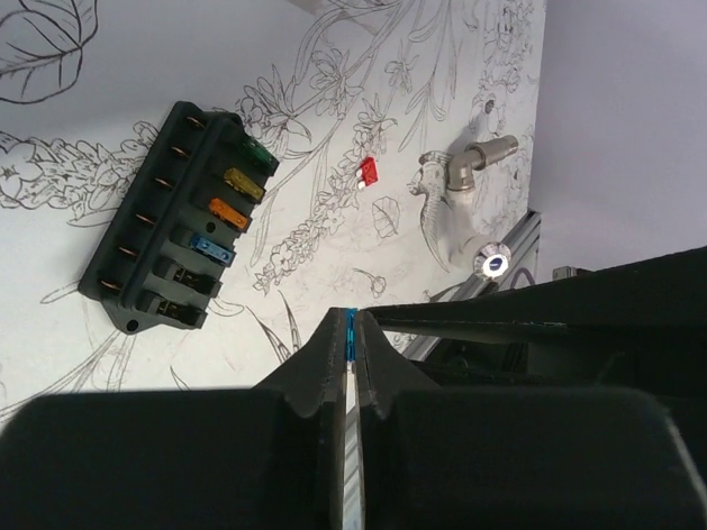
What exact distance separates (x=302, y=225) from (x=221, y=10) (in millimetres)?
125

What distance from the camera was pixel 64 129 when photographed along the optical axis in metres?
0.164

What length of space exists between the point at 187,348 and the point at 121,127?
0.114 m

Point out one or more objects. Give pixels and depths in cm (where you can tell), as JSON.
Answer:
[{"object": "fuse box", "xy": [175, 225], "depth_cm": 18.1}, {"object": "small blue fuse", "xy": [351, 329]}, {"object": "loose red fuse", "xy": [368, 171], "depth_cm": 32.0}]

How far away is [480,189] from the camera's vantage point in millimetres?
508

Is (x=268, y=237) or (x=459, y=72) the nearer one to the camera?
(x=268, y=237)

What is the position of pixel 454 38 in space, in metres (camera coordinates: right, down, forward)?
(0.087, -0.196, 0.378)

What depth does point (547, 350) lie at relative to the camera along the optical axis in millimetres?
169

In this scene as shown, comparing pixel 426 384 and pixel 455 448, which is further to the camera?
pixel 426 384

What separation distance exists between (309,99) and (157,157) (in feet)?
0.349

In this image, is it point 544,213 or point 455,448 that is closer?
point 455,448

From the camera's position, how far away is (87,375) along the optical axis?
0.635 ft

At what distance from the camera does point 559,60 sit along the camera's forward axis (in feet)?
1.928

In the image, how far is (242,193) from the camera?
0.201 m

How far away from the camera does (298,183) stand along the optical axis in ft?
0.883

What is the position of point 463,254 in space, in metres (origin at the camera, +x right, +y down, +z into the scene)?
(0.106, -0.010, 0.423)

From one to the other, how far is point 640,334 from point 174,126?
190 millimetres

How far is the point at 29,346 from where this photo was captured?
0.172 m
